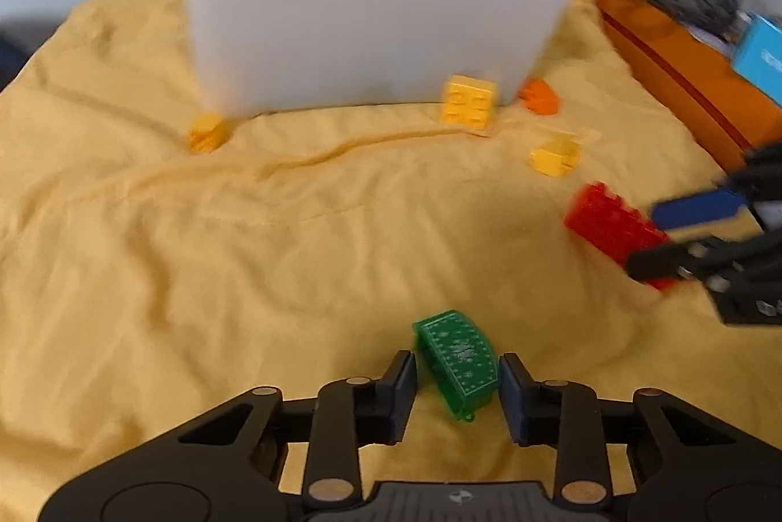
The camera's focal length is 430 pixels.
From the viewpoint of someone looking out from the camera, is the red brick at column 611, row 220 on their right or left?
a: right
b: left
a
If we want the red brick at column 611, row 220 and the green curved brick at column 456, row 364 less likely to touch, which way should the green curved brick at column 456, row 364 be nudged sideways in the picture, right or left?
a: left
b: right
a
